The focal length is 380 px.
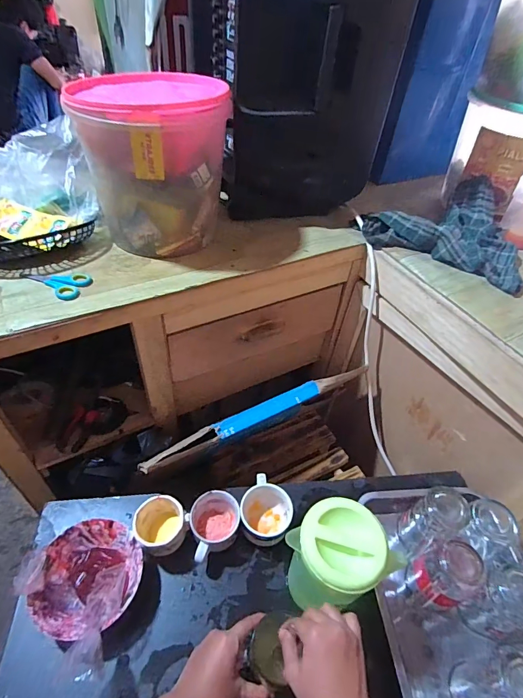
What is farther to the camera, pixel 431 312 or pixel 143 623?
pixel 431 312

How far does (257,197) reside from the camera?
2.591 feet

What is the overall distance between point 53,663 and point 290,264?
2.363ft

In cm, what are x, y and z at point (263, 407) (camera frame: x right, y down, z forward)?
(0.4, 11.9, 77.6)

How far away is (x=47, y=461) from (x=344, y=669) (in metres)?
0.646

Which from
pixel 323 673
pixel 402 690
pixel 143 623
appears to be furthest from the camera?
pixel 143 623

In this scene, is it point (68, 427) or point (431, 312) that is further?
point (68, 427)

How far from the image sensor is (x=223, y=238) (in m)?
0.761

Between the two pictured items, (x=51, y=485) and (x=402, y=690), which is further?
(x=51, y=485)

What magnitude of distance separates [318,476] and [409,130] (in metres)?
0.931

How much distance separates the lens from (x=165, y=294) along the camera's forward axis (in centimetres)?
63.6

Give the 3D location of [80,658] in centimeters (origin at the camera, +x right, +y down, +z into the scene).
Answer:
(-22.0, 37.6, 46.0)

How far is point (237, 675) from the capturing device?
0.460 metres

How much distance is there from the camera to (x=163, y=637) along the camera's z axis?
1.838 ft

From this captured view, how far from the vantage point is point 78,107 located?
0.536 meters

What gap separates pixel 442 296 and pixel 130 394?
695 millimetres

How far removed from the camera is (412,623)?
0.590 metres

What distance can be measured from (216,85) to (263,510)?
763 millimetres

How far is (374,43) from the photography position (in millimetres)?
629

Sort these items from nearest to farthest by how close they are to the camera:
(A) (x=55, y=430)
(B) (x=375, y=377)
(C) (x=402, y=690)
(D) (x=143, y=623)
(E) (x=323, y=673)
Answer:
(E) (x=323, y=673) → (C) (x=402, y=690) → (D) (x=143, y=623) → (A) (x=55, y=430) → (B) (x=375, y=377)

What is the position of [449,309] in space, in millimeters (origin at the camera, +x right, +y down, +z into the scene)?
(332, -69, 675)

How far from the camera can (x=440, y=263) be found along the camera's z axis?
75.6 centimetres

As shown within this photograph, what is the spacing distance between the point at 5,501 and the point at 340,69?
1697 millimetres
